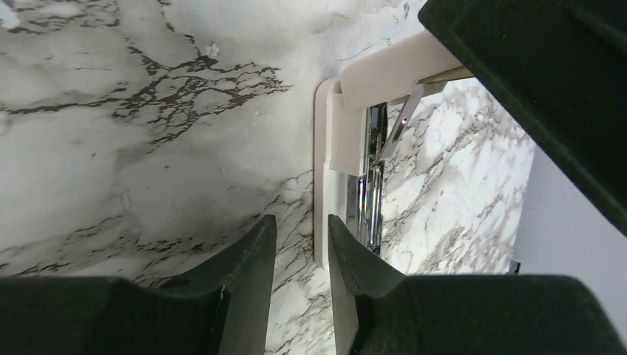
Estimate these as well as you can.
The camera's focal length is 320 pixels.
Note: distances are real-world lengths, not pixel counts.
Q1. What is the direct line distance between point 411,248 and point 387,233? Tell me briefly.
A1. The straight-line distance between point 411,248 and point 387,233 is 5.1 centimetres.

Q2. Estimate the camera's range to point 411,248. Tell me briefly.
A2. The z-distance from the camera to point 411,248 is 27.6 centimetres.

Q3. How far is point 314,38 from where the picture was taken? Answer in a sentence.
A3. The estimated depth of point 314,38 from the camera is 14.7 centimetres.

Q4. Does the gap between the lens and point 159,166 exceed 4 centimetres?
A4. yes

